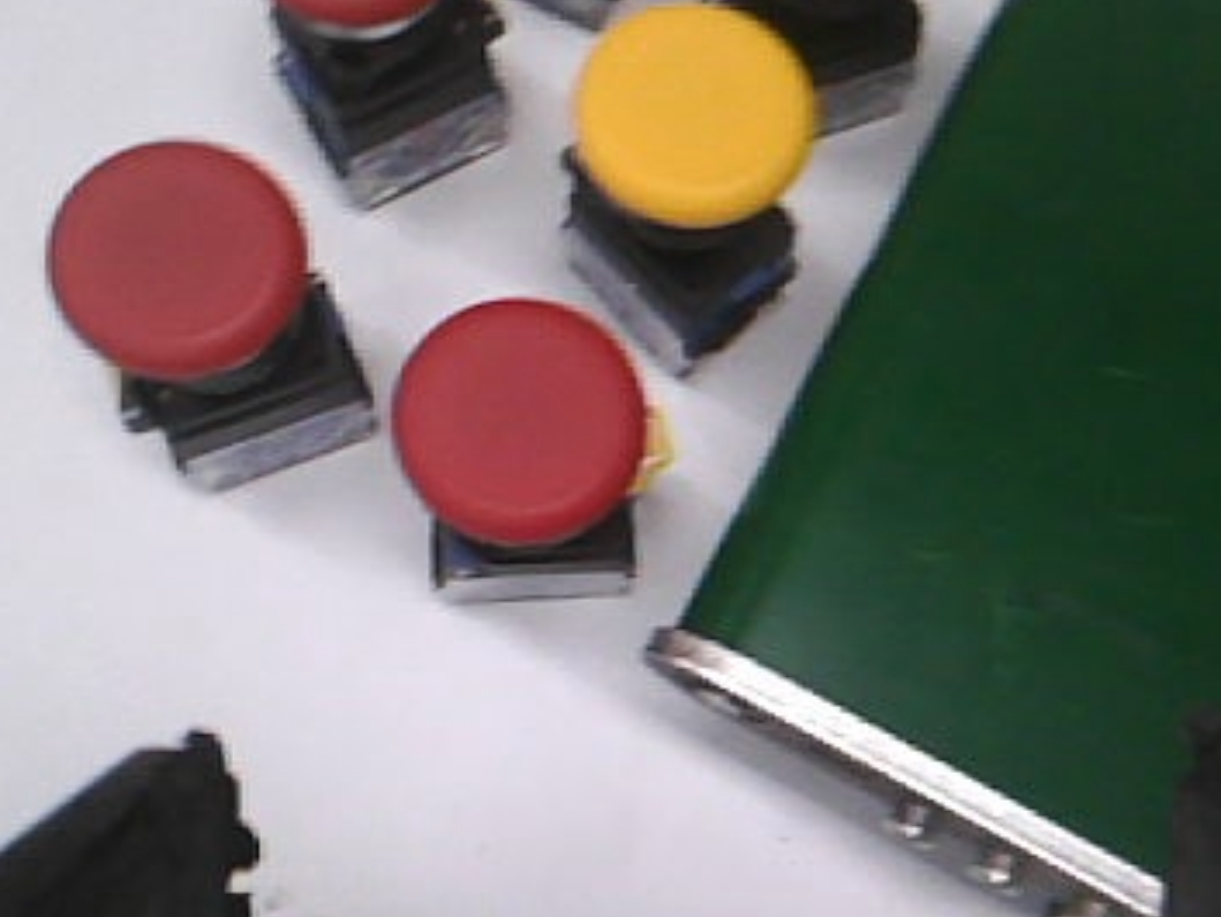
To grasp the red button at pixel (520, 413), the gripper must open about 4 centimeters.
